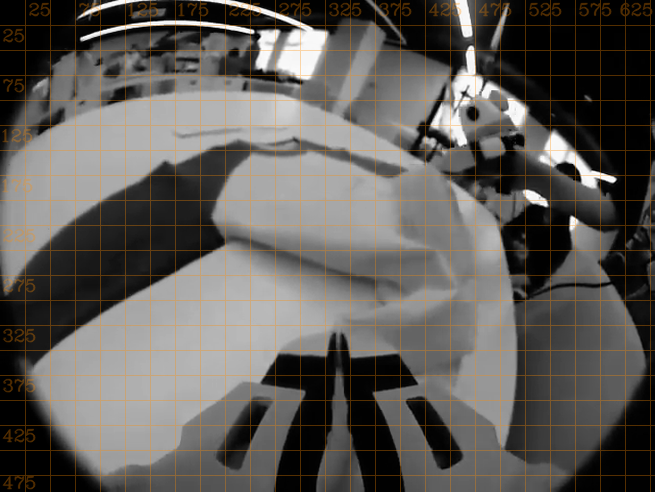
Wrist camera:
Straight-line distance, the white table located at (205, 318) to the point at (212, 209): 10.4 centimeters.
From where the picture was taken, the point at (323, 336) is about 10.5 centimeters away.
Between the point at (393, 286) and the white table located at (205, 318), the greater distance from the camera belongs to the point at (393, 286).
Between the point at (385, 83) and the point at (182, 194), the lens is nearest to the point at (182, 194).
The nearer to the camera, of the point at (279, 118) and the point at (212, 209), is the point at (212, 209).
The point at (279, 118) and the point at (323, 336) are 57.1 centimeters apart.
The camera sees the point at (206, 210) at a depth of 16.8 centimeters.
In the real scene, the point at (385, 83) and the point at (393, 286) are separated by 514.8 centimeters, point to point.
